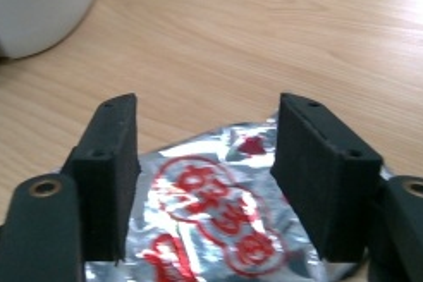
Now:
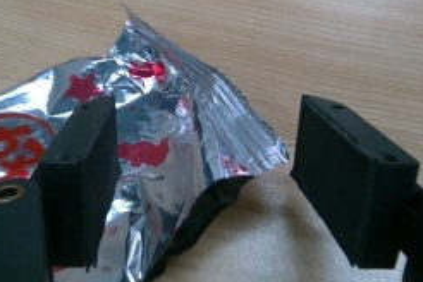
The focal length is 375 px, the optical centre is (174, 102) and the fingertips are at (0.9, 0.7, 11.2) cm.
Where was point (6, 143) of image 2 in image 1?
[197, 178]
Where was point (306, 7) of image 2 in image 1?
out of view
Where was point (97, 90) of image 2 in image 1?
[262, 150]
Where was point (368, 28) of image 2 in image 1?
out of view
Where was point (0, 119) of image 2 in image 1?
[190, 160]
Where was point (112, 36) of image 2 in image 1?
[263, 108]
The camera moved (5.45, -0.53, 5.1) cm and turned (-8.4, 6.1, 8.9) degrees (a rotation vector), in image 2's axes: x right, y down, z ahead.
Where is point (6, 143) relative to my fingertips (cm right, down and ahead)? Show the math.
In image 1: (197, 178)
Lens distortion: small
With the camera's turn undone = (197, 178) rotated by (8.4, -6.1, -8.9) degrees = (164, 121)
Disparity in x = 164 - 6 = 158 px
Pixels from centre = 164 - 174 = -10 px
Depth = (focal length · move right - pixels from centre · move ahead) / disparity = (375 · 5.45 - (-10) · 5.1) / 158 = (2043.75 - (-51)) / 158 = 2094.75 / 158 = 13.3 cm
Right of the camera = (x - centre x) · depth / focal length = (6 - 174) · 13.3 / 375 = -6.0 cm
Down from the camera = (y - centre y) · depth / focal length = (143 - 102) · 13.3 / 375 = 1.5 cm
Offset = (right, down, depth) - fingertips = (-6.0, 1.5, 13.3) - (0.9, 0.7, 11.2) = (-6.9, 0.8, 2.1) cm
Between the fingers? no
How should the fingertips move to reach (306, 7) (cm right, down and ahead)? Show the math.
In image 1: out of view, so can't triangulate
Depth ≈ 16.5 cm
Right of the camera = (x - centre x) · depth / focal length = (306 - 174) · 16.5 / 375 = 5.8 cm
Down from the camera = (y - centre y) · depth / focal length = (7 - 102) · 16.5 / 375 = -4.2 cm
Offset = (right, down, depth) - fingertips = (5.8, -4.2, 16.5) - (0.9, 0.7, 11.2) = (4.9, -4.9, 5.3) cm
Between the fingers? no
